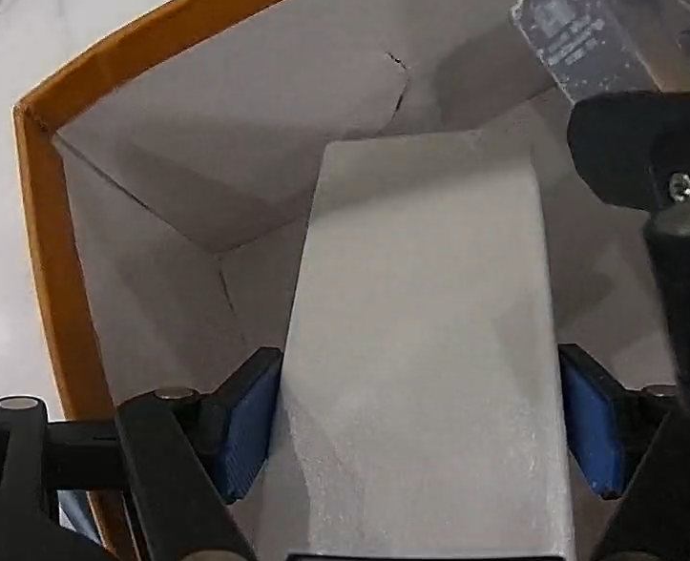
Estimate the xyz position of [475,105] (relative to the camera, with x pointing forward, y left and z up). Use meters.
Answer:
(0.230, -0.043, 0.058)

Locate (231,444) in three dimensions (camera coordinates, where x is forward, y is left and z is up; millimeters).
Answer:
(111, 18, -26)

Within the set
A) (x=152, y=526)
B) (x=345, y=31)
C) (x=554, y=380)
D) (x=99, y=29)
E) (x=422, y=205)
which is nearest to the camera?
(x=152, y=526)

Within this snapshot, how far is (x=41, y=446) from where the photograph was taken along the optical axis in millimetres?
89

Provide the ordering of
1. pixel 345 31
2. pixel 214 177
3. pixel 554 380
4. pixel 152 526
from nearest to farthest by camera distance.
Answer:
1. pixel 152 526
2. pixel 554 380
3. pixel 345 31
4. pixel 214 177

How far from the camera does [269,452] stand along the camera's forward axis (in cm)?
13.0

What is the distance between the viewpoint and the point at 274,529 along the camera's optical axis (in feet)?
0.406

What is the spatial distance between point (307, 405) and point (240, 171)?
9.9cm

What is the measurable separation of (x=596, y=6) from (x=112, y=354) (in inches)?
4.62

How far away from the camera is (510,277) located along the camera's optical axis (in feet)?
0.445

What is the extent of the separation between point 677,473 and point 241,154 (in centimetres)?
15.6

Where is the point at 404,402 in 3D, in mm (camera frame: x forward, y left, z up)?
(129, -10, -22)

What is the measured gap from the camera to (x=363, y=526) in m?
0.120

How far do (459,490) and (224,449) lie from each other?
0.041 m

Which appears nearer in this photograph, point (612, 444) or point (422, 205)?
point (612, 444)

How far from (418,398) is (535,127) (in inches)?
5.56

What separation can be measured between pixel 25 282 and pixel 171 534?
0.245 metres

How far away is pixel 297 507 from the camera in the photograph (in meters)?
0.125

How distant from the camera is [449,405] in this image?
0.127m

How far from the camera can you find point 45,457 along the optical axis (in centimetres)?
8.8

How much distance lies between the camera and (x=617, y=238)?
0.715 ft

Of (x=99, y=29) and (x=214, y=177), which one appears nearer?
(x=214, y=177)

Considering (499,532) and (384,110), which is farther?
(384,110)
